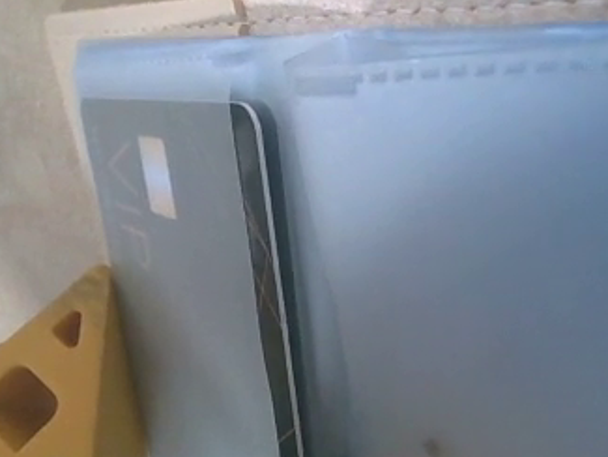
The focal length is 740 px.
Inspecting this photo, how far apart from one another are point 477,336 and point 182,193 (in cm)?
4.7

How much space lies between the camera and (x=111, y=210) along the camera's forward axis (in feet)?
0.40

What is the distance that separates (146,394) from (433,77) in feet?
0.27

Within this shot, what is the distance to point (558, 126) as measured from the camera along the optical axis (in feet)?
0.20

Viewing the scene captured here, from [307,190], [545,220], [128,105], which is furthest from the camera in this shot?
[128,105]

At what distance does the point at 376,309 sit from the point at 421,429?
0.048 ft

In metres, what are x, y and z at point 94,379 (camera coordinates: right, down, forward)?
(-0.033, 0.024, 0.117)

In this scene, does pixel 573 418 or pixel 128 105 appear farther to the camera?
pixel 128 105

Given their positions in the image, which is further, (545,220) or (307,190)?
(307,190)

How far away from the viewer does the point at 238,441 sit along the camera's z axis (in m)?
0.11

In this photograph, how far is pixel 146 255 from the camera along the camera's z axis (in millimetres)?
115

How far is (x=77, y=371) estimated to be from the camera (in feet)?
0.38

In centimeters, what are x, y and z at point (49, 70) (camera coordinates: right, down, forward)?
(-4.9, -3.0, 14.1)

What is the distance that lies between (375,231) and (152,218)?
0.04m

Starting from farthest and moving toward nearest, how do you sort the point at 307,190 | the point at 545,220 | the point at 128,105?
the point at 128,105 → the point at 307,190 → the point at 545,220

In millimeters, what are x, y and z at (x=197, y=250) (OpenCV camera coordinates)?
(-15, 3, 103)

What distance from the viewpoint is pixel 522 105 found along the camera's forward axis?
6.4cm

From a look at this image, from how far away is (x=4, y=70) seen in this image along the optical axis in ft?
0.52

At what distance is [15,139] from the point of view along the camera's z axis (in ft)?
0.55

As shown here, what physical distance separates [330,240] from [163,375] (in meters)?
0.05

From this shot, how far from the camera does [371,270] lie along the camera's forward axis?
84mm

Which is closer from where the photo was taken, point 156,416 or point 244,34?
point 244,34

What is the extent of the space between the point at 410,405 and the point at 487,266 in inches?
0.87
